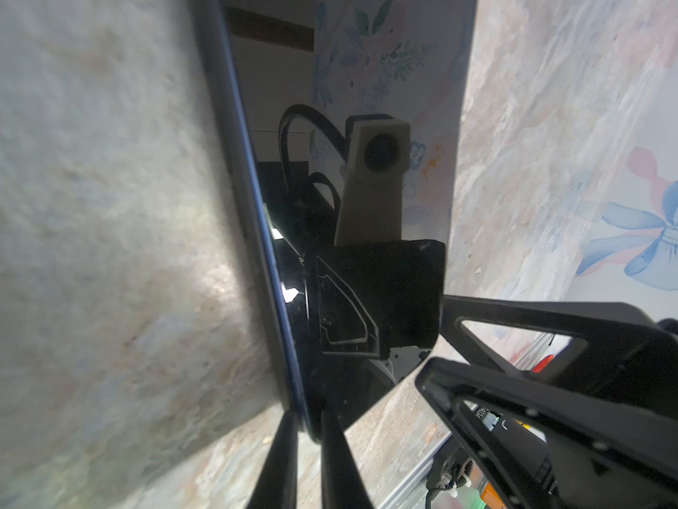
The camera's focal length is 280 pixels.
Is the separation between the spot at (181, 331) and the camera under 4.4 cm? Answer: nope
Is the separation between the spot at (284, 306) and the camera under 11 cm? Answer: yep
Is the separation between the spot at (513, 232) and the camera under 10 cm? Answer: nope
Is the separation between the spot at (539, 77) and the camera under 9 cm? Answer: nope
